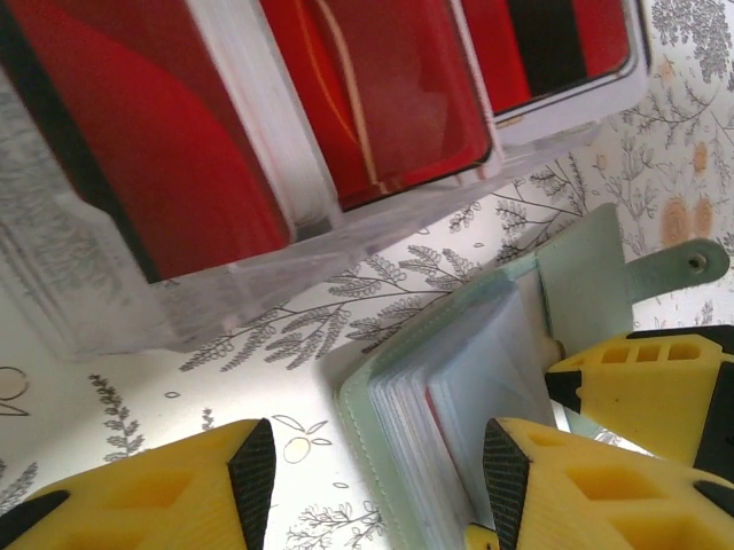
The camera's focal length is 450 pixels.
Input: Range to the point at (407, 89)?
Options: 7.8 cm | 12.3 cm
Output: 7.8 cm
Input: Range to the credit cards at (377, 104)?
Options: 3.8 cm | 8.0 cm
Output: 8.0 cm
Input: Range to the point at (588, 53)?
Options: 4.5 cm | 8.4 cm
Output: 8.4 cm
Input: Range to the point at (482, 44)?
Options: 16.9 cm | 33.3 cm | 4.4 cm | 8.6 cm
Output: 8.6 cm
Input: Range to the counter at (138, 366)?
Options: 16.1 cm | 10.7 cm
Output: 10.7 cm
